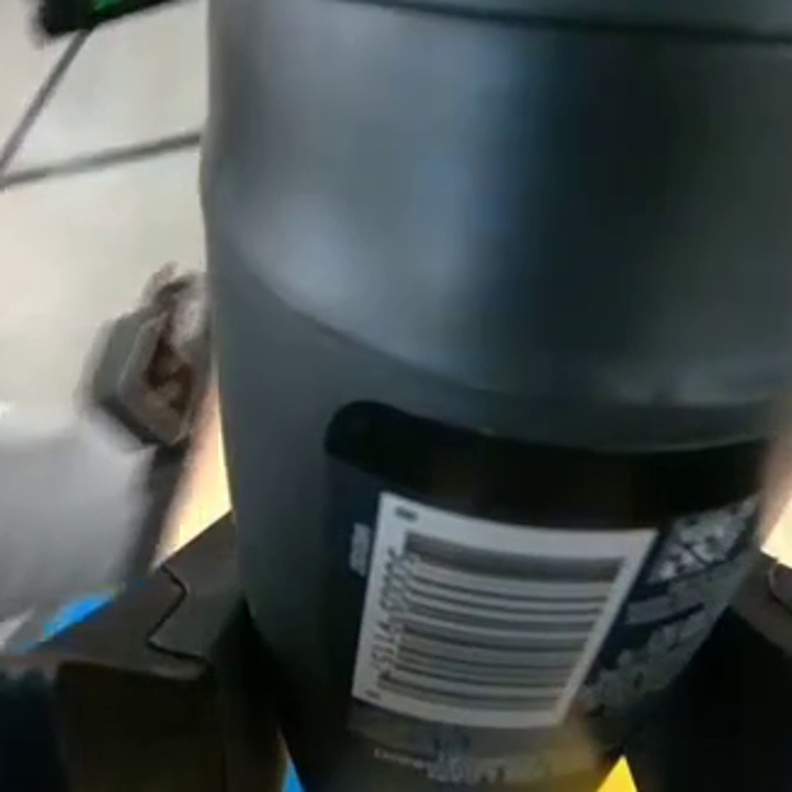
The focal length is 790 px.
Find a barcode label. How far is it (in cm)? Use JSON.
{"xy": [491, 594], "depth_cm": 5.4}
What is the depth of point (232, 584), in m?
0.070
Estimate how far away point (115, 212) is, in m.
2.096
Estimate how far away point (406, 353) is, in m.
0.048
